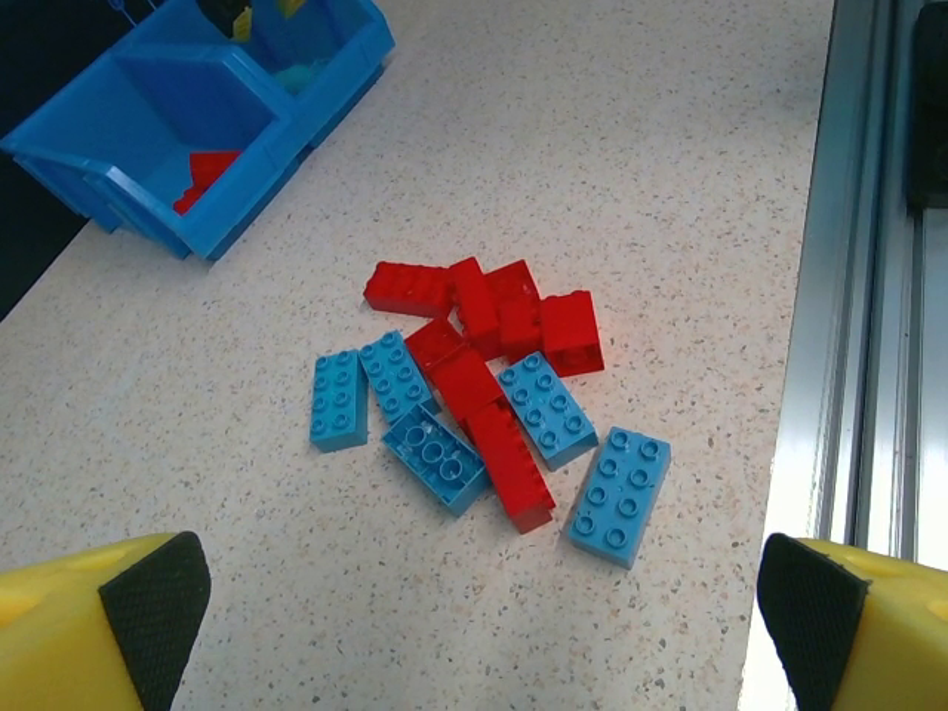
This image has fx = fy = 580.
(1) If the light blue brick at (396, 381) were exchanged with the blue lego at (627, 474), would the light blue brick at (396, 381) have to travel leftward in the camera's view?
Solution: no
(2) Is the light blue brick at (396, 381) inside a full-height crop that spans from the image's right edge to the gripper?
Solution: no
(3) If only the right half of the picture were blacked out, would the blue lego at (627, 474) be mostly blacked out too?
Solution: yes
